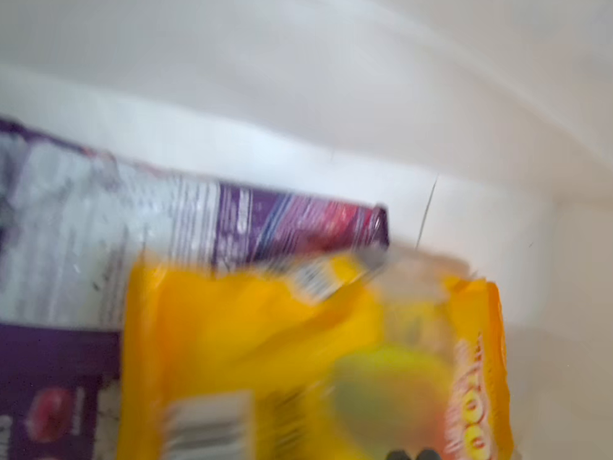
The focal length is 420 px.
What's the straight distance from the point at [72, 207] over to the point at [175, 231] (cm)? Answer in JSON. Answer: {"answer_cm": 2.9}
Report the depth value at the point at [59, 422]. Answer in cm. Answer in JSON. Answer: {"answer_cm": 14.9}
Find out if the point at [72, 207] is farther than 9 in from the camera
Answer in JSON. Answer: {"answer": false}
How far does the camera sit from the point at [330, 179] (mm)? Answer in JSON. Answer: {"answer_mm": 170}
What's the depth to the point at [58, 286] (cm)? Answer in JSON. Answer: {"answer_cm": 14.6}
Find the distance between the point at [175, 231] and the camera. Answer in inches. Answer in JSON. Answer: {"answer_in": 5.7}
